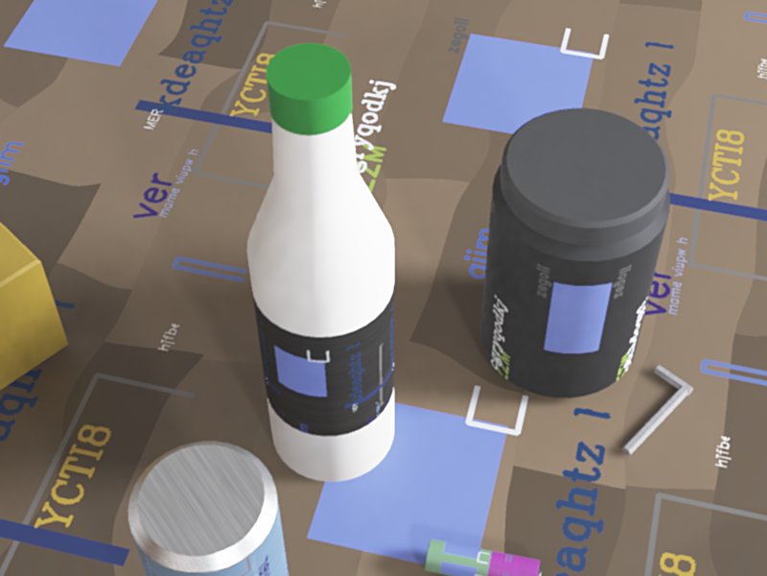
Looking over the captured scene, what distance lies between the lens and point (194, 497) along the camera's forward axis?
456 mm

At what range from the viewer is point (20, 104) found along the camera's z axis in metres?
0.780

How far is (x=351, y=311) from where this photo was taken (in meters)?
0.516

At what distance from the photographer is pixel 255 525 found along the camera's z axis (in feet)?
1.473

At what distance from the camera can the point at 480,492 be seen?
60.9 centimetres

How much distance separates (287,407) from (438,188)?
207 millimetres

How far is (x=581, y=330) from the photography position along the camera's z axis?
1.944 ft

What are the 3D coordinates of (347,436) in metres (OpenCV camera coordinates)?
(-0.016, 0.067, 0.585)

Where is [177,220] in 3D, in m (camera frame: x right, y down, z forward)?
(-0.115, -0.038, 0.720)

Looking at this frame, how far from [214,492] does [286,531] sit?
0.146 m

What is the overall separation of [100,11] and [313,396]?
1.279 ft

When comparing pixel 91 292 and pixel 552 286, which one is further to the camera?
pixel 91 292

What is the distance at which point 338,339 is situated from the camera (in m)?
0.527

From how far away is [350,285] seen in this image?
50.6cm

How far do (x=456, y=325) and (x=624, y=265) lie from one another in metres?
0.132

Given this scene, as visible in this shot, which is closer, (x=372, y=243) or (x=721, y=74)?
(x=372, y=243)

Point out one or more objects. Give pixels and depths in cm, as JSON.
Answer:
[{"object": "bottle", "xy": [322, 277], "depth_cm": 50.1}]
